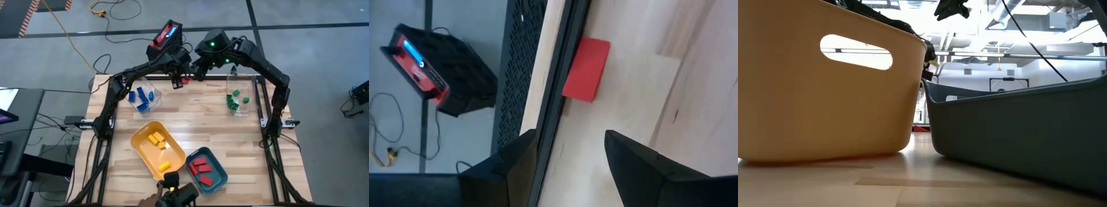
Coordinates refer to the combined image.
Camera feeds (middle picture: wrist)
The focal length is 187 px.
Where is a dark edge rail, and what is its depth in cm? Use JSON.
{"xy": [557, 86], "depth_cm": 19.3}
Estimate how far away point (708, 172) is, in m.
0.174
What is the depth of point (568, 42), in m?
0.181
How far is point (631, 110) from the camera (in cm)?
18.8
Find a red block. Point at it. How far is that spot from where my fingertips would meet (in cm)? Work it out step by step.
Where the fingertips would meet: at (572, 137), depth ~ 11.0 cm
Red block: at (586, 68), depth ~ 18.2 cm
Ahead = object depth - fingertip depth = 18.2 - 11.0 = 7.2 cm
Right of the fingertips ~ 2.0 cm
Down from the fingertips ~ -5.5 cm
Total distance = sqrt(ahead**2 + right**2 + down**2) = sqrt(7.2**2 + 2.0**2 + (-5.5)**2) = 9.3 cm
